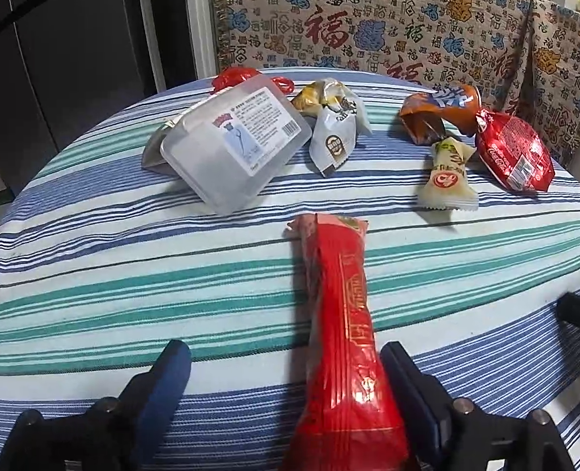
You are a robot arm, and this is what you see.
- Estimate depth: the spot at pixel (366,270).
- 5.8 in.
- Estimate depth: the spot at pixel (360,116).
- 8.4 in.
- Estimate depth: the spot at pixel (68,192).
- 7.6 in.
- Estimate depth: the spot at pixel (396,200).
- 7.4 in.
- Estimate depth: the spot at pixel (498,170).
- 8.0 in.
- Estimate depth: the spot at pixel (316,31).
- 26.1 in.
